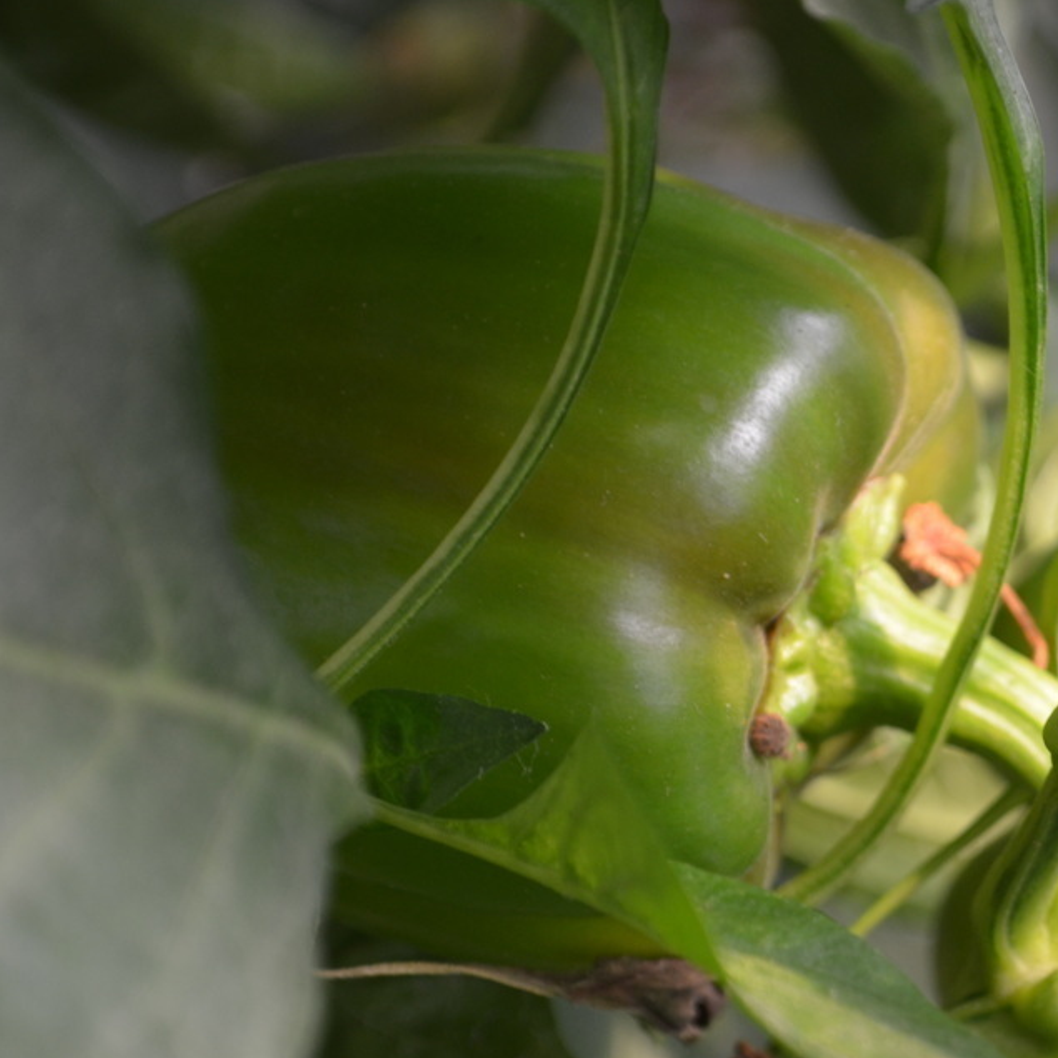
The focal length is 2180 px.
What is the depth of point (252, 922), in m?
0.153
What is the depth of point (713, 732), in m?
0.245
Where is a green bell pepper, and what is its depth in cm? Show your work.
Pixel: (615, 505)
Endpoints: (410, 157), (735, 870)
Size in the image = sqrt((735 - 410)^2 + (870 - 157)^2) = 784 px
True size: about 8.6 cm
Depth = focal length * true size / size in the image = 2180 * 8.6 / 784 = 23.9 cm
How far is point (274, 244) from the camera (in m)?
0.245
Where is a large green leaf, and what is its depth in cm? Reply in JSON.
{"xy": [805, 990], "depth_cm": 19.5}
